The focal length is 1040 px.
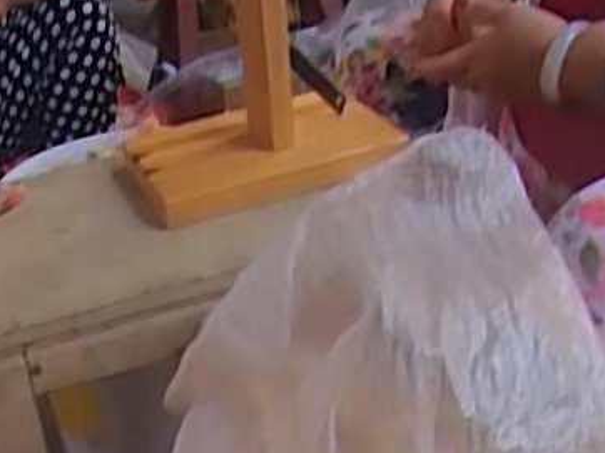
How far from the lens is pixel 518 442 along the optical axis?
1.839ft

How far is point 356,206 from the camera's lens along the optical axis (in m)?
0.686

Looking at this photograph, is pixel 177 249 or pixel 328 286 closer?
pixel 328 286

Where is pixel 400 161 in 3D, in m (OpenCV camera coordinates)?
(0.063, -0.042, 0.683)

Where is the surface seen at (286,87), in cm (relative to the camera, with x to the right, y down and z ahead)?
(-1.4, -12.3, 92.8)

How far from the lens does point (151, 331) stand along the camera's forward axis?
0.765 m

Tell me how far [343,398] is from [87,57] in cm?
102.2

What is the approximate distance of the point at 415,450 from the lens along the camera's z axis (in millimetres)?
566

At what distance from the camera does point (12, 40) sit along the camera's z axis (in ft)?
4.979

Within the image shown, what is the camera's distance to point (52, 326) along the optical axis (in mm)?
733

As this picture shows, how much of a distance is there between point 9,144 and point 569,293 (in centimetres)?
110.9

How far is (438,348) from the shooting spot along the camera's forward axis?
0.579 meters

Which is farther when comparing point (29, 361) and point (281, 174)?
point (281, 174)

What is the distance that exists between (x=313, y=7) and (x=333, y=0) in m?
0.047

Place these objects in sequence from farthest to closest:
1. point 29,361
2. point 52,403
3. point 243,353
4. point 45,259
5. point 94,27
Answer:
point 94,27
point 52,403
point 45,259
point 29,361
point 243,353

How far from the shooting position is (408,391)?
1.872ft

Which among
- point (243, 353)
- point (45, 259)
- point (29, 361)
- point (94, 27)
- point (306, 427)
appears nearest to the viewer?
point (306, 427)

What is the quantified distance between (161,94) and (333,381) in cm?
134.2

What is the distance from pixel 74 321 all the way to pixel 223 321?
0.497 ft

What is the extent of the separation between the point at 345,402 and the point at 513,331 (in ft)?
0.341

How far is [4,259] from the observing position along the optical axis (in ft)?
2.717

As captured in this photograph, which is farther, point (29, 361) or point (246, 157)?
point (246, 157)

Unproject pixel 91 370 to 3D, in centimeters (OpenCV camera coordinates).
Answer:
(-15.8, 10.8, 77.0)
